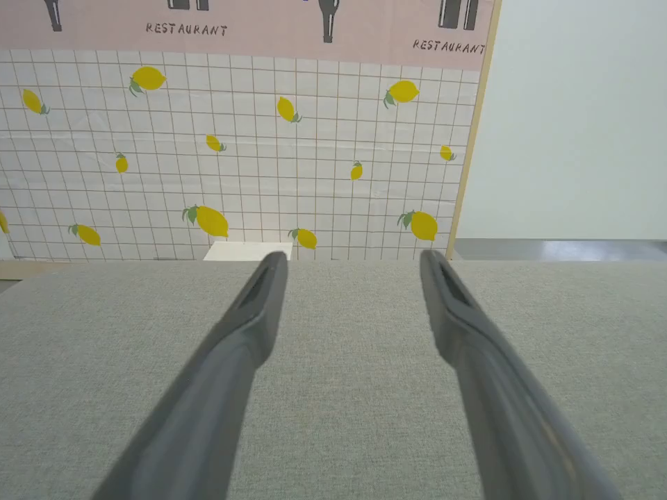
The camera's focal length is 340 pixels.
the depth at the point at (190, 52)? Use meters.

Around 0.749 meters.

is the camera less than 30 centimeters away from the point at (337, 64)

No.

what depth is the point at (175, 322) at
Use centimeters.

About 34.2 centimeters from the camera.

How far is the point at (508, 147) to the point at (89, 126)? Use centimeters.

About 117.3 centimeters apart.

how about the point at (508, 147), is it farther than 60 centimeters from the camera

Yes.

